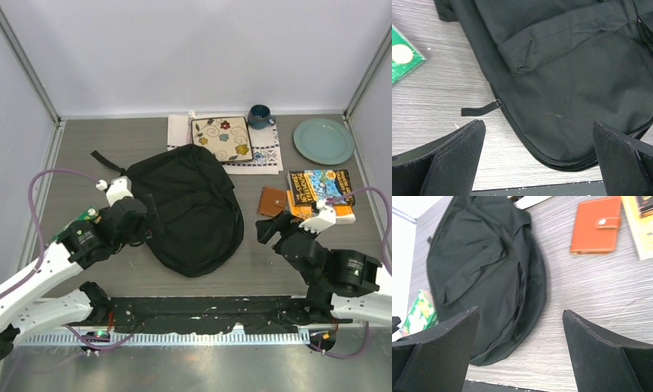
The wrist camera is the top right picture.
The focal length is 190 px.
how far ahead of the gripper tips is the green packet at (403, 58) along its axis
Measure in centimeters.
Approximately 11.1 cm.
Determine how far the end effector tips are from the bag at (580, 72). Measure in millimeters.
Approximately 186 mm.
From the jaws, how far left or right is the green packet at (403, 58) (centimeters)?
Left: 17.3 cm.
